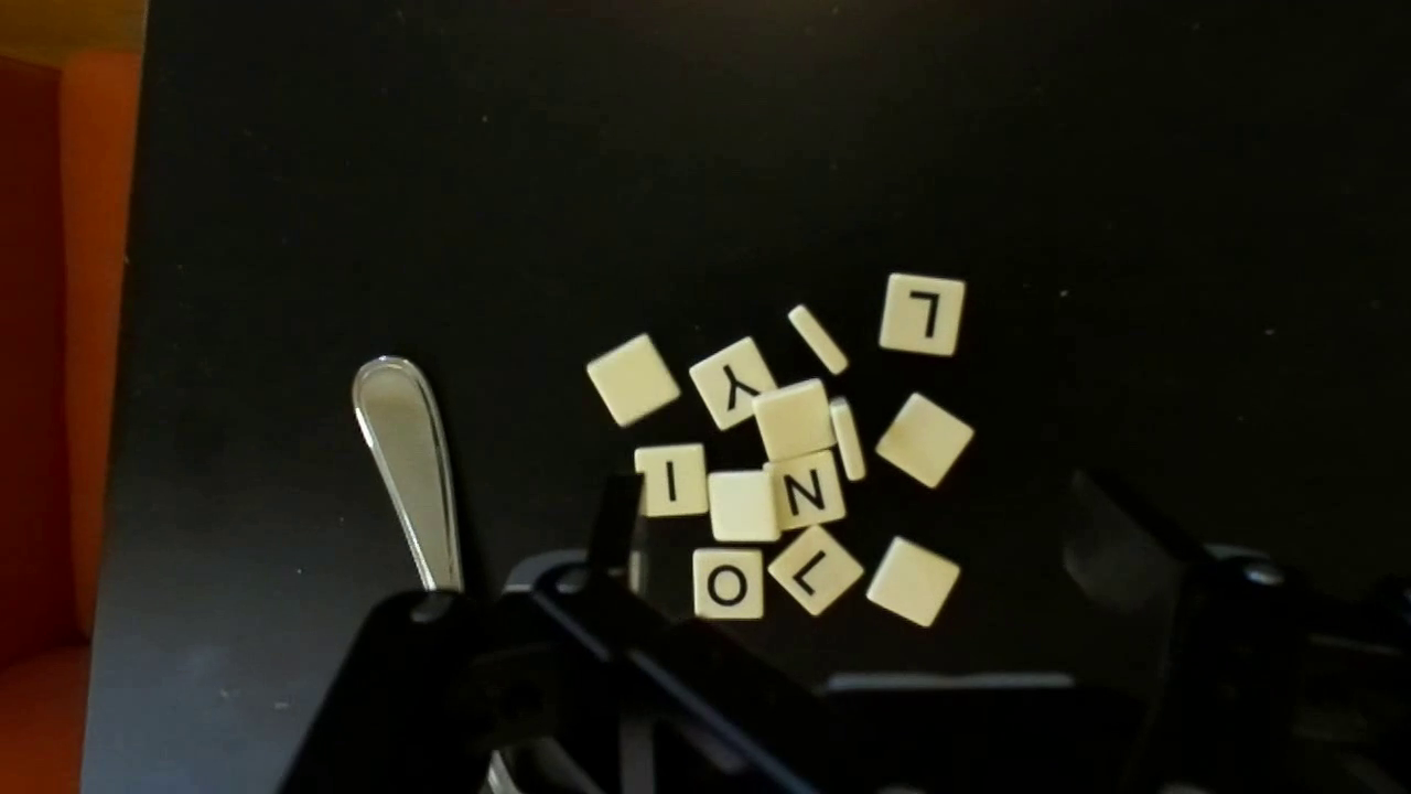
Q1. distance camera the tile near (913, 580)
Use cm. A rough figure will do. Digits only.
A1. 22

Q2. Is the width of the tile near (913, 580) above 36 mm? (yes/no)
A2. no

